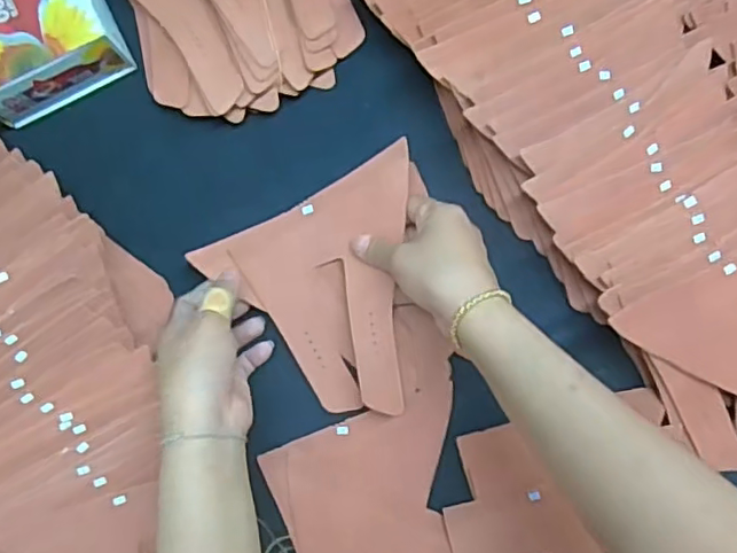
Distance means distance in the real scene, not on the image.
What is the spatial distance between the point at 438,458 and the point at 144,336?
23.4cm

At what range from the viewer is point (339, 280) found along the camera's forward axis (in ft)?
1.67

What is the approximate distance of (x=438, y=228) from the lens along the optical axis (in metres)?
0.45

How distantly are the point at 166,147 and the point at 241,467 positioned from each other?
25.3 centimetres

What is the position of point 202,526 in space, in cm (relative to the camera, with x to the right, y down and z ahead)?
(-9.1, 13.7, 37.1)

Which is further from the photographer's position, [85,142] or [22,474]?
[85,142]

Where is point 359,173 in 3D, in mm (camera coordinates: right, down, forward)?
(-7, -75, 501)

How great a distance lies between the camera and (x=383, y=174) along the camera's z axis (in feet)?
1.63

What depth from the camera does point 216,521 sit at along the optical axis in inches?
14.74

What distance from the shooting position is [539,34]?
0.48 meters

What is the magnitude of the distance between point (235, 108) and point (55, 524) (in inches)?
12.27

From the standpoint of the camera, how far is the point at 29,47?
1.495ft

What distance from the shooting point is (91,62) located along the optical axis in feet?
1.58

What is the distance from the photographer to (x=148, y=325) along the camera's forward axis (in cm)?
49.9

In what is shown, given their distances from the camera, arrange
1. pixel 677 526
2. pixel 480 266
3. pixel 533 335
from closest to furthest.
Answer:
pixel 677 526 → pixel 533 335 → pixel 480 266

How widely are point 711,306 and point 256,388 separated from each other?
0.32 metres

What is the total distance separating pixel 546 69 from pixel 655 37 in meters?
0.08

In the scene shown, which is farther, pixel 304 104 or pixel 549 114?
pixel 304 104

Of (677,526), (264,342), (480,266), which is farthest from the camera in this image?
(264,342)

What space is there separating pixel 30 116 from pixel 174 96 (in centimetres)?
11.5

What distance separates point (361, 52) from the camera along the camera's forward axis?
52.1 centimetres

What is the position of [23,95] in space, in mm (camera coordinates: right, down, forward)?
(-252, -132, 488)

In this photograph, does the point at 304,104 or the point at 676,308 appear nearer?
the point at 676,308
